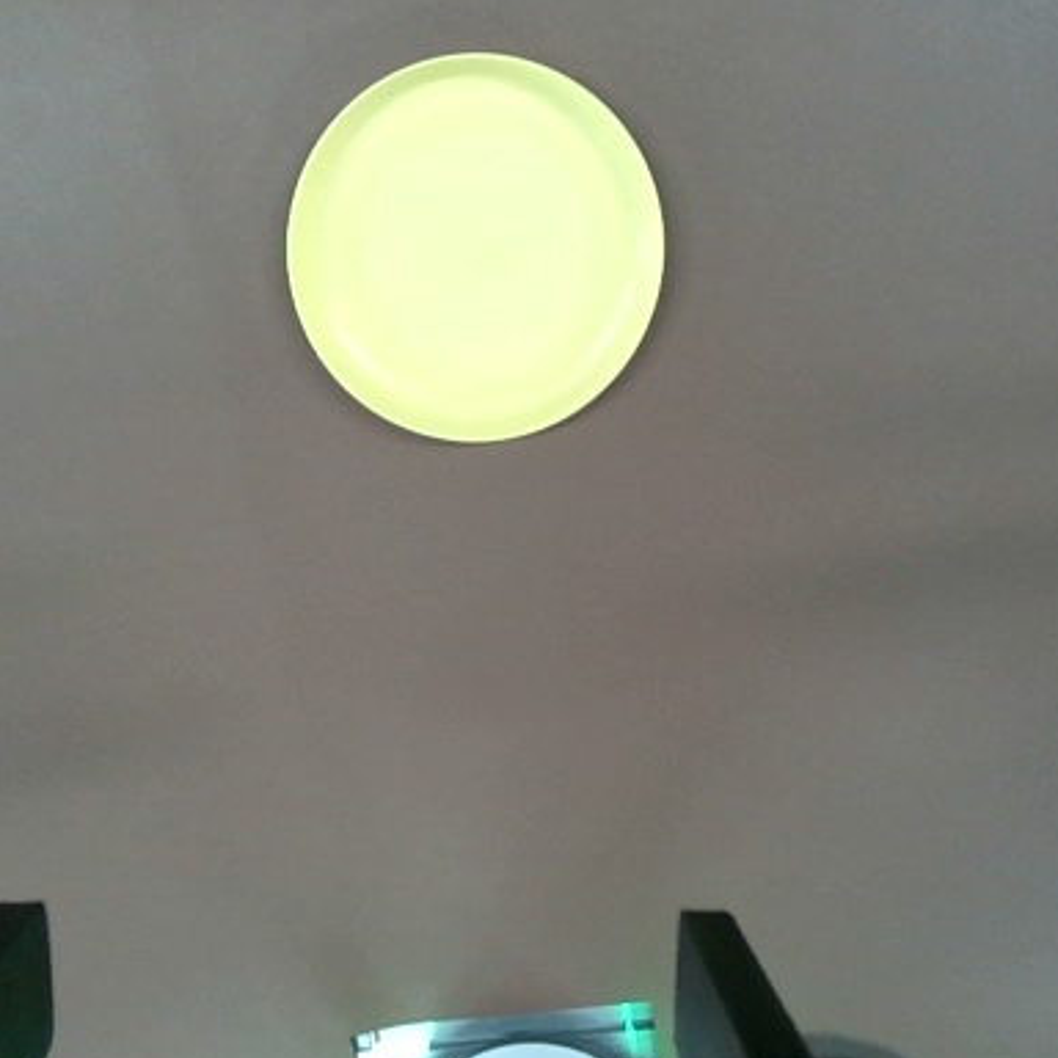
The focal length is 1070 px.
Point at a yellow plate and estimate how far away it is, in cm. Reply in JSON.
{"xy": [478, 221], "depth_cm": 53.0}
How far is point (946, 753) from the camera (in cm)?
61.4
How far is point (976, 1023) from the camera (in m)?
0.673
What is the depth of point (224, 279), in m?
0.547
